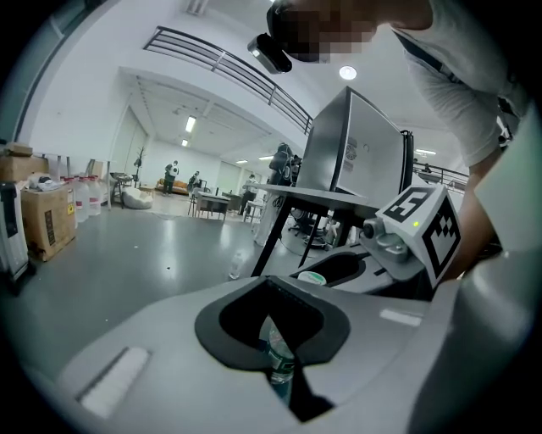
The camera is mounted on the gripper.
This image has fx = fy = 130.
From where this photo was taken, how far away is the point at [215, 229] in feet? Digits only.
7
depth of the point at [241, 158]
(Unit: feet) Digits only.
19
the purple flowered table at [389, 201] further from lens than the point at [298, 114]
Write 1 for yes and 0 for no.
Not found
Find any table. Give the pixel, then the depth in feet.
[323, 197], 1 foot
